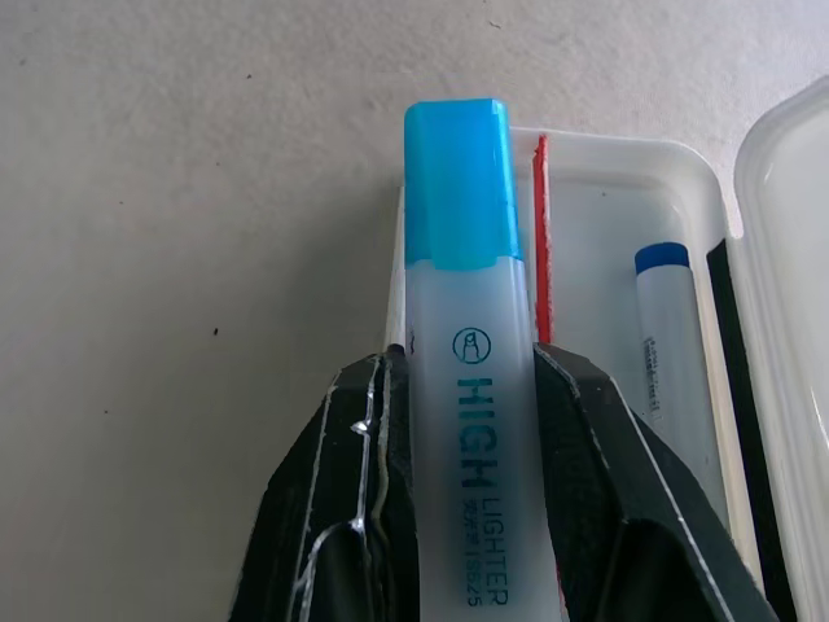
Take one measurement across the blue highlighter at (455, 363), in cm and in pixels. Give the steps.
Actual span ≈ 2.1 cm
Opposite edges: (409, 366), (532, 359)
Apparent span = √((532 − 409)² + (366 − 359)²) = 123 px
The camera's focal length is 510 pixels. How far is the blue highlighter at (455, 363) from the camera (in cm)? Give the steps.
Depth = focal length × actual span / apparent span = 510 × 2.1 / 123 = 8.7 cm
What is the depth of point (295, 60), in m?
0.17
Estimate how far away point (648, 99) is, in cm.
17.5
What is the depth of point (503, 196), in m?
0.10
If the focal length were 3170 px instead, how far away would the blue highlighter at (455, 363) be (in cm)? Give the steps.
Depth = focal length × actual span / apparent span = 3170 × 2.1 / 123 = 54.1 cm
